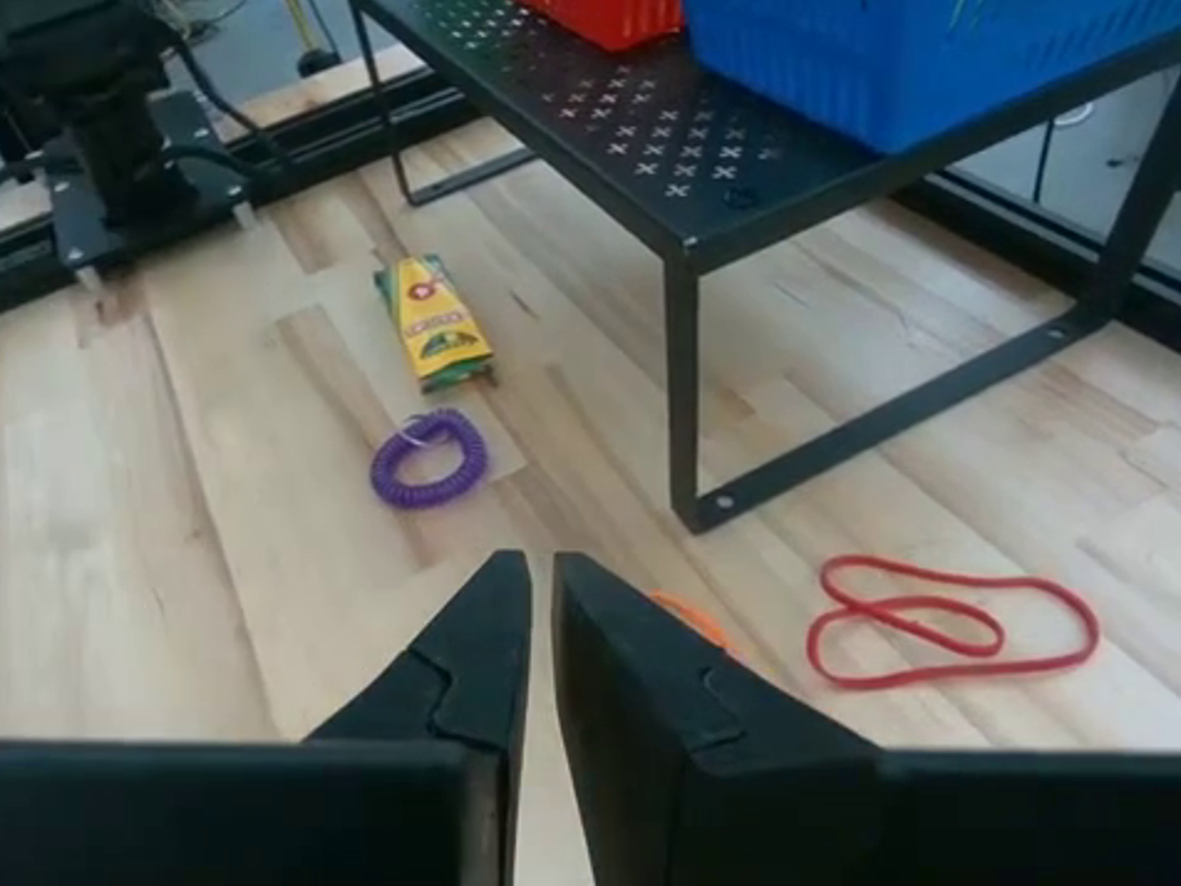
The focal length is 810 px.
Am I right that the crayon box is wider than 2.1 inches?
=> No
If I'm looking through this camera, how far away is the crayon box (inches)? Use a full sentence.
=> Along the camera's viewing axis, the crayon box is 15.9 inches out.
